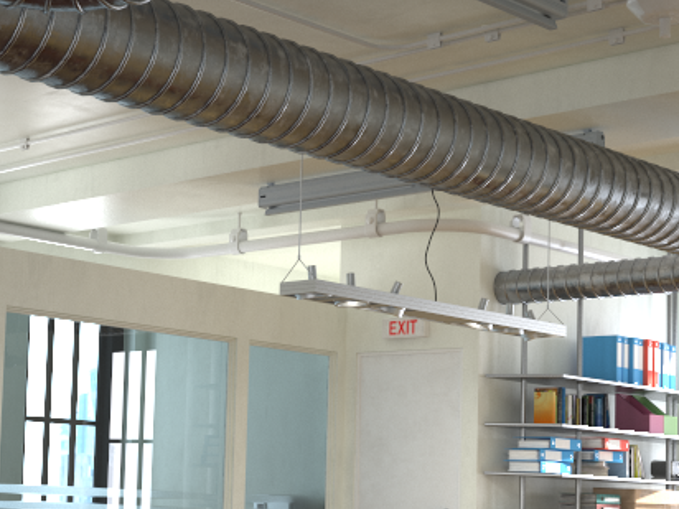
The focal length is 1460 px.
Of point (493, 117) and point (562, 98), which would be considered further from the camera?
point (562, 98)

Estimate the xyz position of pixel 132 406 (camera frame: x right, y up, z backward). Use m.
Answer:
(-1.79, -1.33, -12.74)

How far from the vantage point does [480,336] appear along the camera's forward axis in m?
14.1

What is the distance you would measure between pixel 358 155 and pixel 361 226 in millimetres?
6331

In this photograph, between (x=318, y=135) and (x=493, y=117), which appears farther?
(x=493, y=117)

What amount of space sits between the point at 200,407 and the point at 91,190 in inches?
88.4

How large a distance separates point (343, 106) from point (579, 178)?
7.11 ft

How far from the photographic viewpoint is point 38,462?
11.8 m

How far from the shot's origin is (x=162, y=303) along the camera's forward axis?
13.0 meters

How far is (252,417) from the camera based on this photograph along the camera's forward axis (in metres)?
13.9

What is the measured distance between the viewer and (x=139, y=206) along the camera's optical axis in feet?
43.5

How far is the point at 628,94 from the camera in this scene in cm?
977

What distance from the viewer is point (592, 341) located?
15090 millimetres

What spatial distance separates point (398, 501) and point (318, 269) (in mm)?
5073

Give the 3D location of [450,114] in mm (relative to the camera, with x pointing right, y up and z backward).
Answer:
(561, 735, -8119)

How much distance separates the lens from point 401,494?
565 inches

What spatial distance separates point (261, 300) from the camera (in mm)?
14059

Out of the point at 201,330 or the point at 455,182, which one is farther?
the point at 201,330

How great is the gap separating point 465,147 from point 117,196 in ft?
17.3

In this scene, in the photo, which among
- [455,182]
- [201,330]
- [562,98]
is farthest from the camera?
[201,330]

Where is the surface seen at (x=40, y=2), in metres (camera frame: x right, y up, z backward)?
(-1.10, 0.94, -5.39)

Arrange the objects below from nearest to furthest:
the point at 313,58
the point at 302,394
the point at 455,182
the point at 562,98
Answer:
the point at 313,58 → the point at 455,182 → the point at 562,98 → the point at 302,394

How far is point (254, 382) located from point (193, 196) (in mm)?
2152
